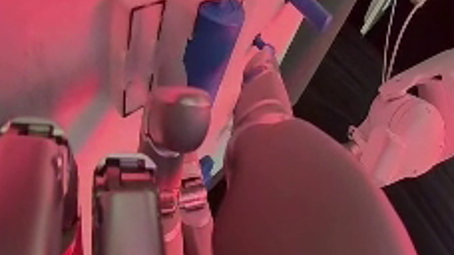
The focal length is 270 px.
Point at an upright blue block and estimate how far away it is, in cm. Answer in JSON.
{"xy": [214, 44], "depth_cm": 13.5}
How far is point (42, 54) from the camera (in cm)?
9.0
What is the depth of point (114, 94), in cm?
13.4
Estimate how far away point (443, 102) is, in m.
0.28
